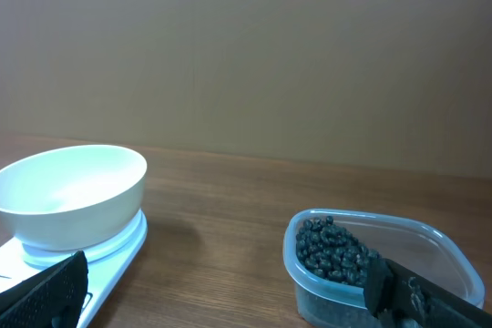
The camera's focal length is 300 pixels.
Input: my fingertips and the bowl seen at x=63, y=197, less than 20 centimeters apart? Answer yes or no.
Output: No
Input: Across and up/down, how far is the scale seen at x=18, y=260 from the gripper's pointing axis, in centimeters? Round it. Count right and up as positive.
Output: (-23, -16)
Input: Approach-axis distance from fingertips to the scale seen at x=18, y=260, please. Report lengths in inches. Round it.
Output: 7
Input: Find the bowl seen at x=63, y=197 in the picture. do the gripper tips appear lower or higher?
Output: Lower
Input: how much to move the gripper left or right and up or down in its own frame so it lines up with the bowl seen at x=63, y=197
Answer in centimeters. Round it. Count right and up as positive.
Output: (-22, -13)
